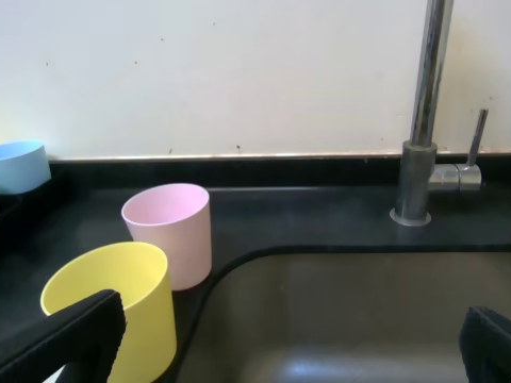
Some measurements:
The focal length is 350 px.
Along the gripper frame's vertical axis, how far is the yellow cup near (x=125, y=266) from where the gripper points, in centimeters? It's 9.9 cm down in the gripper's frame.
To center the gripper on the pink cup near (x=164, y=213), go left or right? For the pink cup near (x=164, y=213), it's left.
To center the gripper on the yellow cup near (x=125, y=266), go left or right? For the yellow cup near (x=125, y=266), it's left.
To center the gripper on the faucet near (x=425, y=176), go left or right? For the faucet near (x=425, y=176), it's right.
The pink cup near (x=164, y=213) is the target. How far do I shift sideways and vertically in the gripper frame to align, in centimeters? Shift 12.9 cm left and 10.0 cm down.
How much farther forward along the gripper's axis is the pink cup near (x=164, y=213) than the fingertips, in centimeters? 21.8 cm in the pointing direction.
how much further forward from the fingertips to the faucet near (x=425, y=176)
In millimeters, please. Roughly 269 mm ahead of the tips.
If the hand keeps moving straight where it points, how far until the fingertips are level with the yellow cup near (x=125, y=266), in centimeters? Around 13.7 cm forward.
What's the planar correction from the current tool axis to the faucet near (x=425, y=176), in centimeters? It's 13.7 cm right and 8.2 cm down in the gripper's frame.
